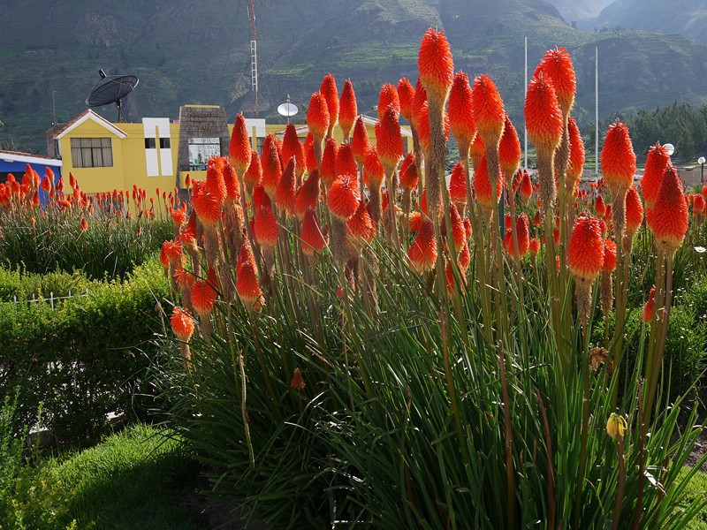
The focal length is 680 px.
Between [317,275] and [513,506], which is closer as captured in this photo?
[513,506]

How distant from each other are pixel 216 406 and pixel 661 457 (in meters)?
1.85

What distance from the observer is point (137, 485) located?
381 cm

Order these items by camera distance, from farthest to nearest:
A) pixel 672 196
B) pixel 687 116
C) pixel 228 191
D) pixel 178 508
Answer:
1. pixel 687 116
2. pixel 178 508
3. pixel 228 191
4. pixel 672 196

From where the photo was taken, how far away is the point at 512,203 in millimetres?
2168

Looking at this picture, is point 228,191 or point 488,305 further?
point 228,191

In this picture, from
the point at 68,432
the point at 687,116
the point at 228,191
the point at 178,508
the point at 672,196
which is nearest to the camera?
the point at 672,196

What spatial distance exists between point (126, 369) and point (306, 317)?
282cm

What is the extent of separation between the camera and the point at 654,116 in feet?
182

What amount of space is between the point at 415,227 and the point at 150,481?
6.85 feet

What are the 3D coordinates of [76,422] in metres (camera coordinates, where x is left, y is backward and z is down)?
(2.10, -5.12, 1.19)

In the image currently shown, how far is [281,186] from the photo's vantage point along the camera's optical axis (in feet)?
9.08

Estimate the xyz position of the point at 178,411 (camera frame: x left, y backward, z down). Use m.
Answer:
(0.93, -3.60, 0.78)

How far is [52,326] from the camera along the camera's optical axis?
16.4 ft

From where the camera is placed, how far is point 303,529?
2.76 meters

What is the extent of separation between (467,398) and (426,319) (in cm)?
28

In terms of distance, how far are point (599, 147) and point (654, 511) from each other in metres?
53.0

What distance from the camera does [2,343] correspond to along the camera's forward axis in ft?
15.8

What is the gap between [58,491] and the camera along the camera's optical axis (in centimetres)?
322

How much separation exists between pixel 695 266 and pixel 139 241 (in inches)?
266

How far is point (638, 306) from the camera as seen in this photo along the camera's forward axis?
492cm

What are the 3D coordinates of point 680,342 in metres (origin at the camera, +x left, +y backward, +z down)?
(-2.17, -4.50, 0.51)

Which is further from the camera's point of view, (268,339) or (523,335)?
(268,339)
